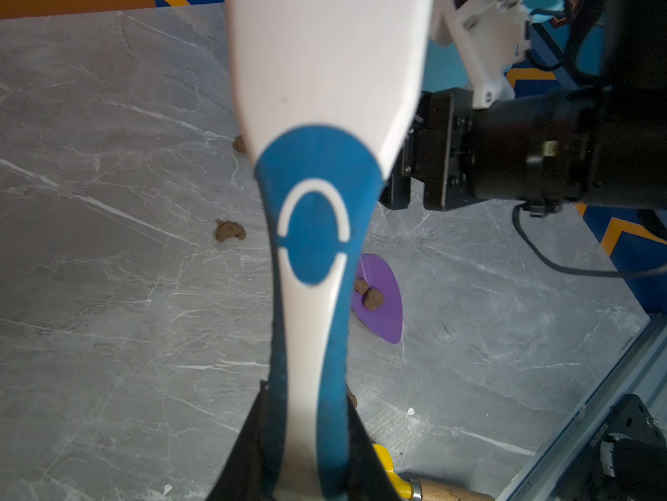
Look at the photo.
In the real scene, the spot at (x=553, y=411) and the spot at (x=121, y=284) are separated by 0.54 metres, point to point.
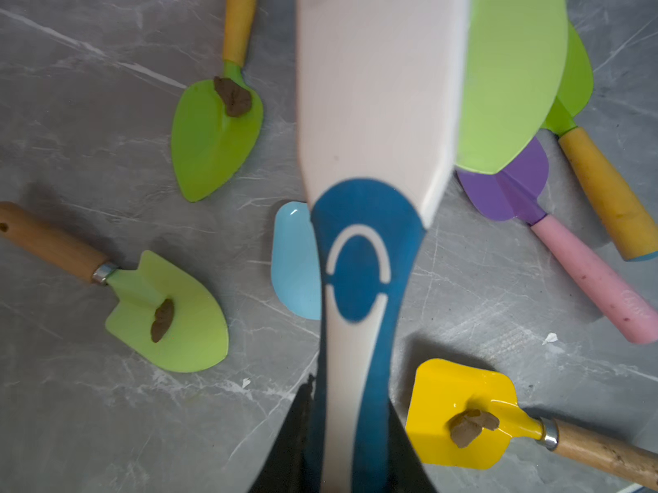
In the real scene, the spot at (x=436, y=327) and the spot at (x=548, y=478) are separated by 0.14 metres, point to point.
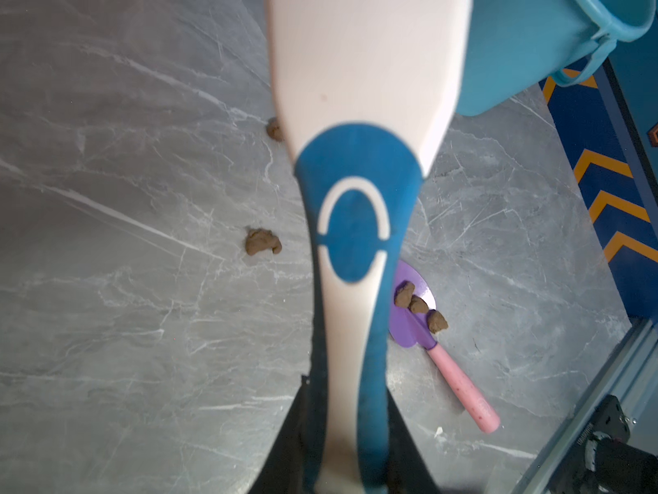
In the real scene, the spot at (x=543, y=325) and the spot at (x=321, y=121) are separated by 0.50 metres, point to point.
